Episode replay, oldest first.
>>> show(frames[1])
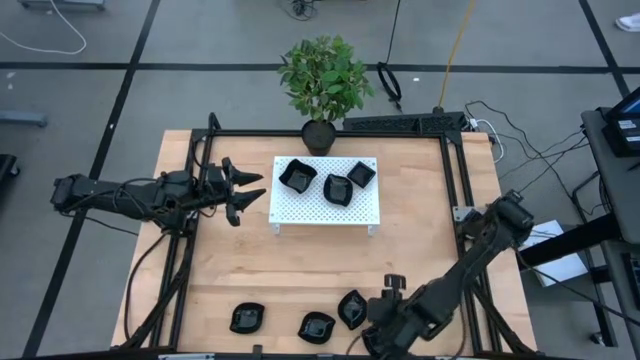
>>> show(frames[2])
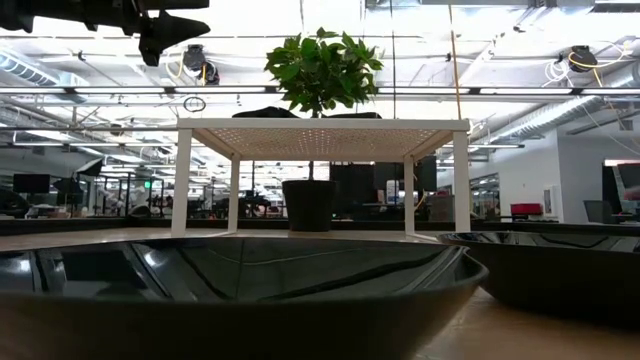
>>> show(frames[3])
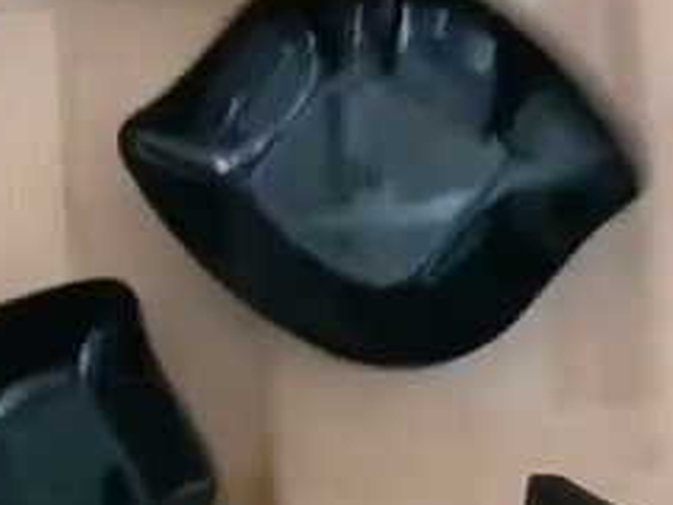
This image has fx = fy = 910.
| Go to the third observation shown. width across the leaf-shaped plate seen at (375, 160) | 3 inches |
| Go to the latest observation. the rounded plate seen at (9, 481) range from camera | 8 inches |
